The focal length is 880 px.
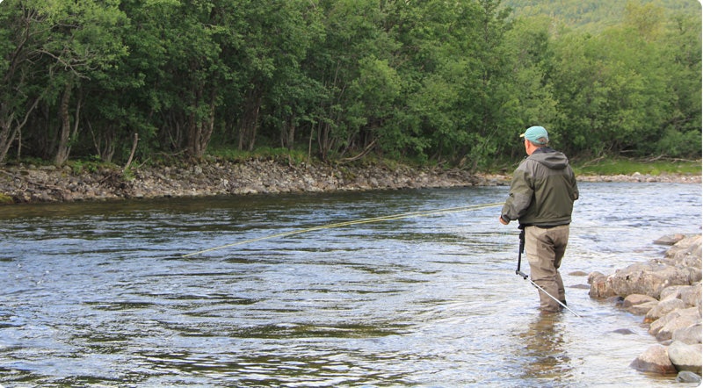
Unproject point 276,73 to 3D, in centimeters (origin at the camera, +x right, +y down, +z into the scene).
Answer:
(-309, -496, 3612)

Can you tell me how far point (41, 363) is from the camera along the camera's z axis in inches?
265

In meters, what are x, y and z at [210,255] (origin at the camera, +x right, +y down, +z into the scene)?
(-2.20, 0.95, 13.74)

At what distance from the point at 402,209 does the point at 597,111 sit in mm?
40963

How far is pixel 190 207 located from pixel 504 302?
15.8 m

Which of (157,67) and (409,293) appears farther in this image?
(157,67)

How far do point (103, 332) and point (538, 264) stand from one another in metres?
4.17

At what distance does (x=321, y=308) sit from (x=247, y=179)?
80.8ft

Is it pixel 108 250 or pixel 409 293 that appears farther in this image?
pixel 108 250

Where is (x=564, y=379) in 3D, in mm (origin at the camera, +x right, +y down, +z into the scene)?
(1511, 1318, 6238)

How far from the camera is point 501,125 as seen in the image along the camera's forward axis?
166 ft

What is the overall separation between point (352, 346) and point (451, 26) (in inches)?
1754

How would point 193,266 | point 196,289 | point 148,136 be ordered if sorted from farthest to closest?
1. point 148,136
2. point 193,266
3. point 196,289

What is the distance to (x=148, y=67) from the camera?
3058 cm

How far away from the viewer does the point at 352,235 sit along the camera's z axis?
17.1 meters

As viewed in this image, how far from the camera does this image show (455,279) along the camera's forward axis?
1120 cm

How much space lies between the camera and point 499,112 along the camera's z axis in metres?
50.2

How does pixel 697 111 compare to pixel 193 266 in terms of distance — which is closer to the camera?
pixel 193 266

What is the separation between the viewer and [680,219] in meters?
22.9

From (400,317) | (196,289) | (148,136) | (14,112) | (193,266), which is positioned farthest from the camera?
(148,136)

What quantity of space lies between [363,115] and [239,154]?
8.03 metres

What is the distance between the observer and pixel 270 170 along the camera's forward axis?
35.6 meters

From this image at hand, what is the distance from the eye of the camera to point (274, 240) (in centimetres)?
1598
